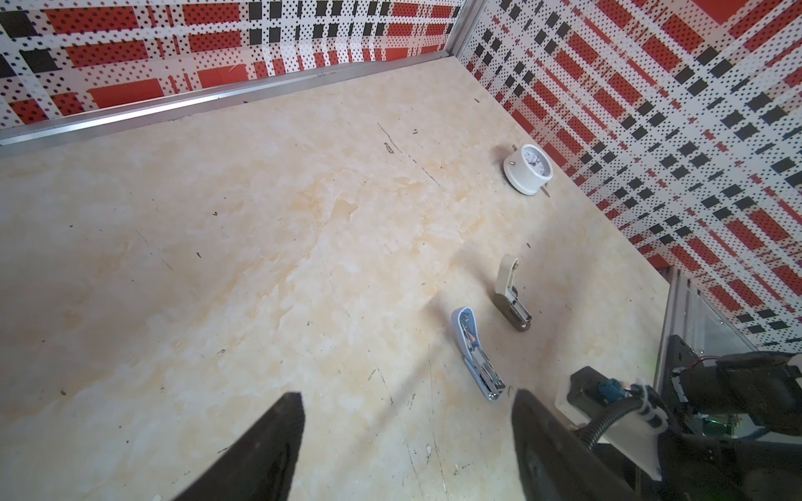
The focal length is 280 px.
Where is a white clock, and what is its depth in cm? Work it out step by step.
Position in the image: (529, 167)
Opposite edges: (512, 152), (544, 185)
Size in pixels = √((544 - 512)² + (185 - 152)²) = 46 px
Real size ≈ 8.1 cm
Depth = focal length · real size / size in pixels = 280 · 8.1 / 46 = 49.3 cm
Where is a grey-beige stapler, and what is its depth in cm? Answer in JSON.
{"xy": [510, 294], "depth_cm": 39.6}
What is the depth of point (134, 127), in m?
0.319
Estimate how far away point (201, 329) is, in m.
0.261
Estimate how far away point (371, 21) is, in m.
0.532
